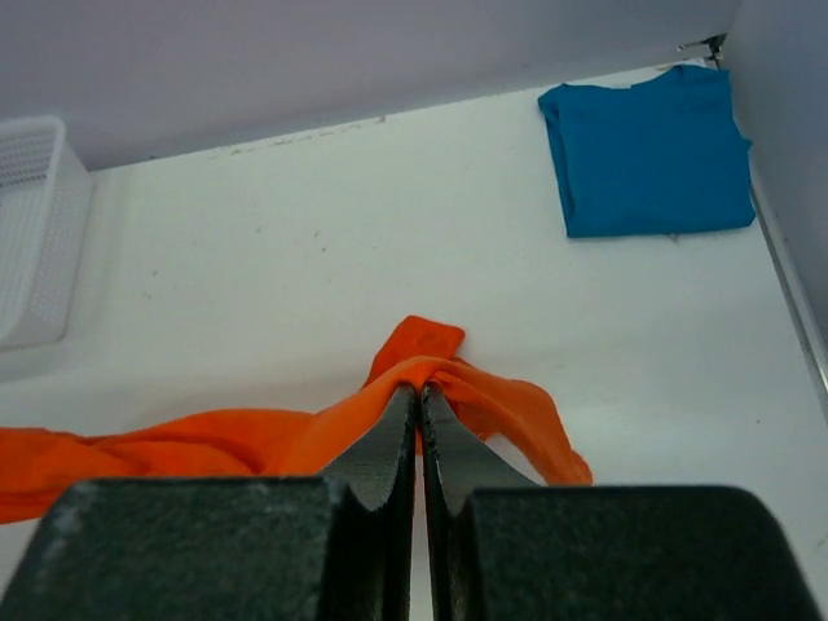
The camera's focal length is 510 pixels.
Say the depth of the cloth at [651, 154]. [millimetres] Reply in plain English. Roughly 606 millimeters from the viewpoint.
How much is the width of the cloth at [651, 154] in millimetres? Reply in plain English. Looks like 222 millimeters.
